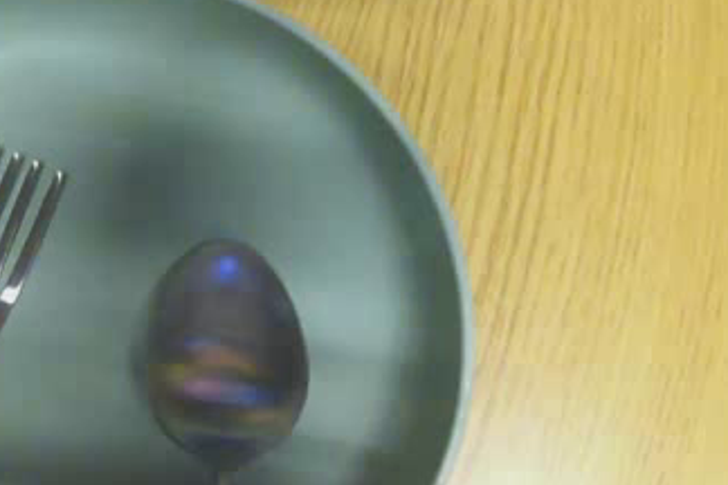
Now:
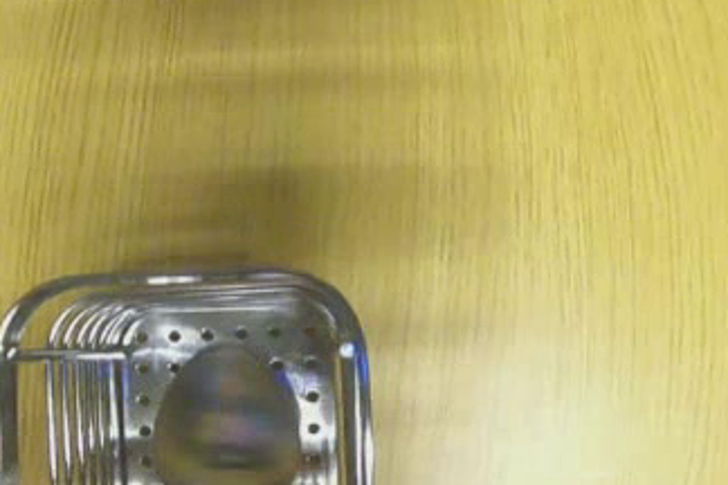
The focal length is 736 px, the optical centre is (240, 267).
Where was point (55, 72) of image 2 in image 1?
out of view
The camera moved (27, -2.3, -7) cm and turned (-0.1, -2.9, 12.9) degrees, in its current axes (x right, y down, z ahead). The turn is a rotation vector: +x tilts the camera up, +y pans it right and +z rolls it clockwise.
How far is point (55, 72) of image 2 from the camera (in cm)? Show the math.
Same point in image 1: out of view, so can't triangulate
Depth by eye: about 26.2 cm
